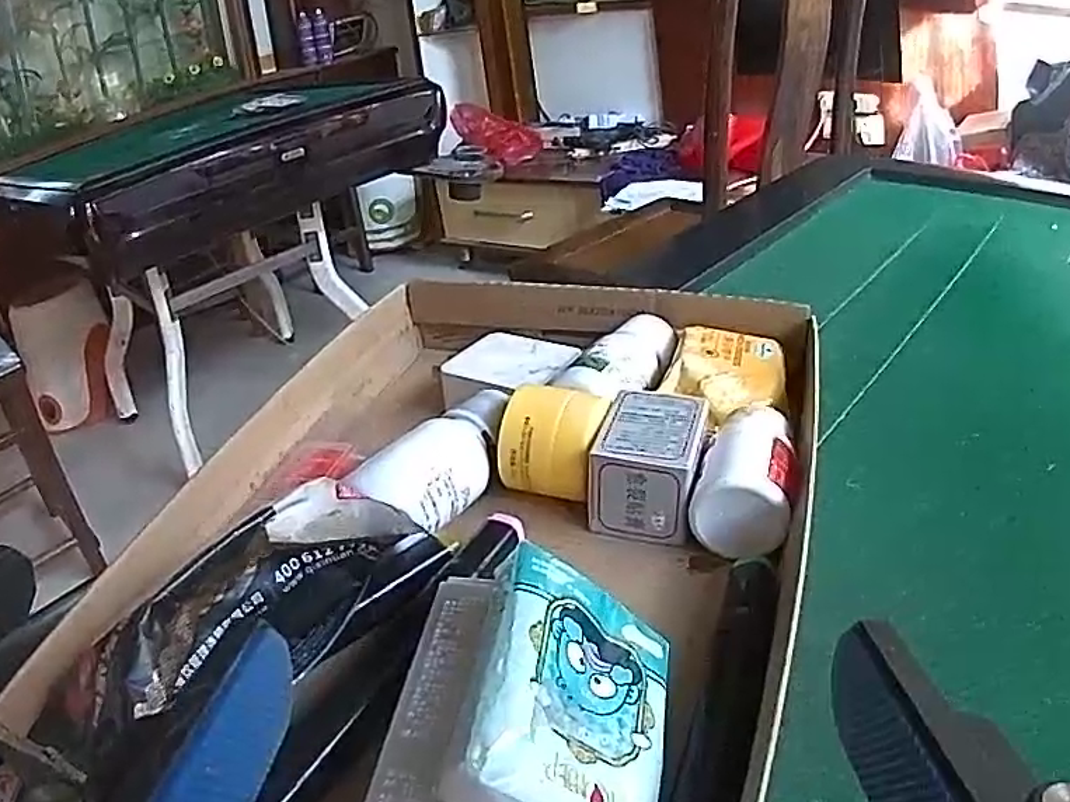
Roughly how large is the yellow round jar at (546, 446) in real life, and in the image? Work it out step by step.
True size ~ 4.0 cm
Endpoints: (534, 495), (561, 386)
Size in pixels = sqrt((561 - 534)**2 + (495 - 386)**2) = 112 px
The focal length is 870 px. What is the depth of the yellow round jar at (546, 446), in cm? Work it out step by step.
Depth = focal length * true size / size in pixels = 870 * 4.0 / 112 = 31.1 cm
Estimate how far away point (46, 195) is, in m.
1.439
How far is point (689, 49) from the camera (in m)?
2.537
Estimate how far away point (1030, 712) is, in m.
0.212
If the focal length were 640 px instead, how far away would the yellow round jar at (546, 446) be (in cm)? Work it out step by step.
Depth = focal length * true size / size in pixels = 640 * 4.0 / 112 = 22.9 cm
